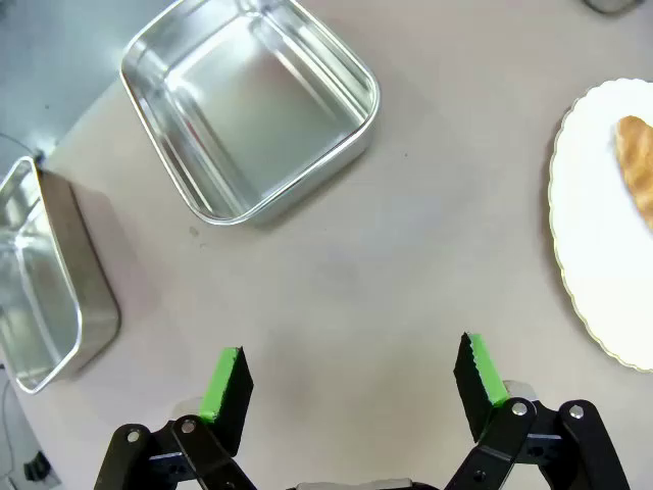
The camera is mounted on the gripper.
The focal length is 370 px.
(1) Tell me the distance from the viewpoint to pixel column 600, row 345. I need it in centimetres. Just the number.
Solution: 20.4
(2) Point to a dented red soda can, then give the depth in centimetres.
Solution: No dented red soda can in view
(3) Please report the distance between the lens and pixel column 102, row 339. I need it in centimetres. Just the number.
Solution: 24.8
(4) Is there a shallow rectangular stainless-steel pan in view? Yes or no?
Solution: Yes
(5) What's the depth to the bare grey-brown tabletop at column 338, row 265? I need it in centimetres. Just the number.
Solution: 23.9
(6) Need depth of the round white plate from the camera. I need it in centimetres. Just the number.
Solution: 20.3
